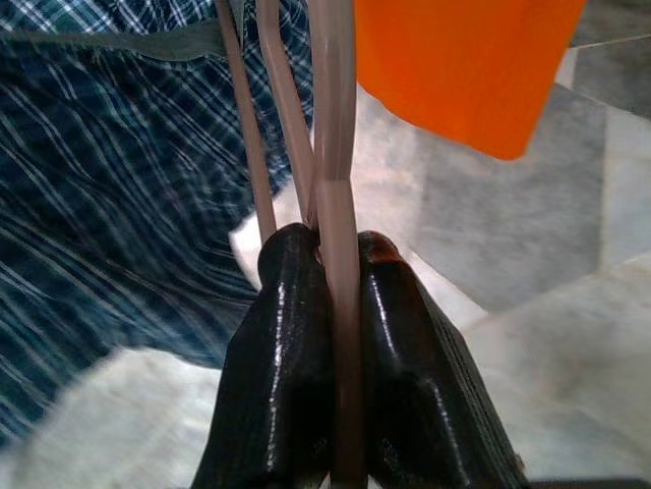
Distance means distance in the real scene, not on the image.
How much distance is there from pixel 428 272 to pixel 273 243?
705mm

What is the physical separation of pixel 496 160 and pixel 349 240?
825mm

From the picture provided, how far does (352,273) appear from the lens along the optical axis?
0.070 metres

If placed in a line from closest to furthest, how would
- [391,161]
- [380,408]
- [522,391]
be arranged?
1. [380,408]
2. [522,391]
3. [391,161]

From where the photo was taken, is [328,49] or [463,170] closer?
[328,49]

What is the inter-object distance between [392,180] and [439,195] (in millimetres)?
101

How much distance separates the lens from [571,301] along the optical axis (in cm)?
68.4

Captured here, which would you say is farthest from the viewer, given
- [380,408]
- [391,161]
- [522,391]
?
[391,161]

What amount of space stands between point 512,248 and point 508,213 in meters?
0.070

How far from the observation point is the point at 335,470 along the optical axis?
2.38 inches

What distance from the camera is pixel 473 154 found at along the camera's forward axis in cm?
82.6

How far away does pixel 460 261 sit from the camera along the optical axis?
2.455ft

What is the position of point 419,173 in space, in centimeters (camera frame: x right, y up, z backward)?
(18.5, 13.3, -83.1)

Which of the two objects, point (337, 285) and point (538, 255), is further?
point (538, 255)

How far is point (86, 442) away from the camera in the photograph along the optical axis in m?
0.805

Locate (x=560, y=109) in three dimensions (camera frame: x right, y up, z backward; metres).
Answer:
(0.476, 0.265, -0.837)

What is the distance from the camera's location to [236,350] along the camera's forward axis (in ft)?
0.203

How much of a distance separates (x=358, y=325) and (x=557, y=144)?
2.919ft

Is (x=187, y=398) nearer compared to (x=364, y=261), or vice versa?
(x=364, y=261)

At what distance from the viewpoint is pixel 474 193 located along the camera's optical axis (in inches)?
31.17

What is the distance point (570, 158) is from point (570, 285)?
26.1 cm

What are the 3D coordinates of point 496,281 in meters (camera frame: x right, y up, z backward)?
(0.296, -0.074, -0.720)

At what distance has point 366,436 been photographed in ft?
0.206
